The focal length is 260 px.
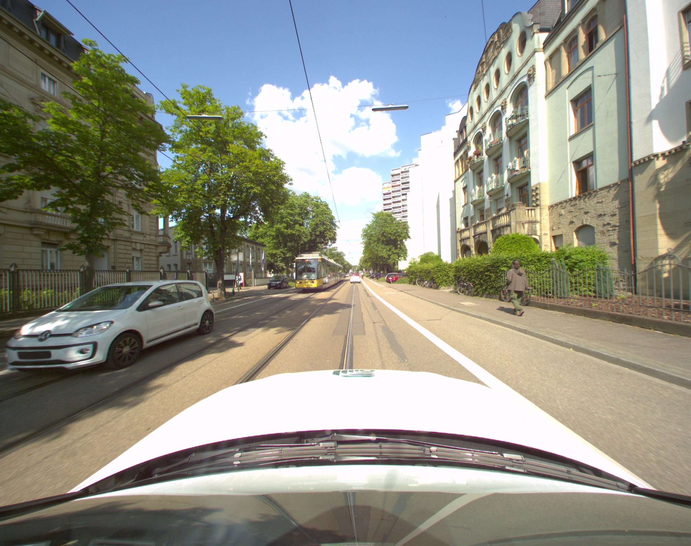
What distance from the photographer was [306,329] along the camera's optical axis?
721cm

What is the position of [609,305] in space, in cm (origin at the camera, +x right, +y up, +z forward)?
(791, -102, 791)

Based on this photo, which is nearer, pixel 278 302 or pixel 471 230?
pixel 278 302

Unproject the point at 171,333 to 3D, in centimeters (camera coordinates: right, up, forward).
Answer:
(-386, -131, 557)

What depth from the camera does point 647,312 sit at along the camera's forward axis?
601 cm

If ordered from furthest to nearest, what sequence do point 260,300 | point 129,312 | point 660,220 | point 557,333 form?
point 260,300 → point 660,220 → point 557,333 → point 129,312

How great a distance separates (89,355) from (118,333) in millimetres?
448

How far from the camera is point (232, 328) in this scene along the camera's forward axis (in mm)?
7650

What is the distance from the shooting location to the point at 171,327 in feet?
18.2

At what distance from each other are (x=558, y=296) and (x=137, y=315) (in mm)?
11101

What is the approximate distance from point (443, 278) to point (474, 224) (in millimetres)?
9500

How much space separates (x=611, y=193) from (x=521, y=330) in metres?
11.5

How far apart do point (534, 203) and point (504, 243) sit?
645 cm

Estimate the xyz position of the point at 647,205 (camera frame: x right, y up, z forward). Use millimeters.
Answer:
(12338, 2712, 10745)

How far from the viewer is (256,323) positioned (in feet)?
27.6

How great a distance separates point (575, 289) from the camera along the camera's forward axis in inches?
449

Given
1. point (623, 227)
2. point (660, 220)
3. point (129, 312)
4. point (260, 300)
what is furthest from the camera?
point (260, 300)

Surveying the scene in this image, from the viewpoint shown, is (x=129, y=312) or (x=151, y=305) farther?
(x=151, y=305)

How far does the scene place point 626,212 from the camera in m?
11.8

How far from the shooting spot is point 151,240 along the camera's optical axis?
80.6ft

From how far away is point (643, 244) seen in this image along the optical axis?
1093cm

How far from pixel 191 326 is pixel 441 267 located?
17371mm

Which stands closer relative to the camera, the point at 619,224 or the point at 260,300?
the point at 619,224
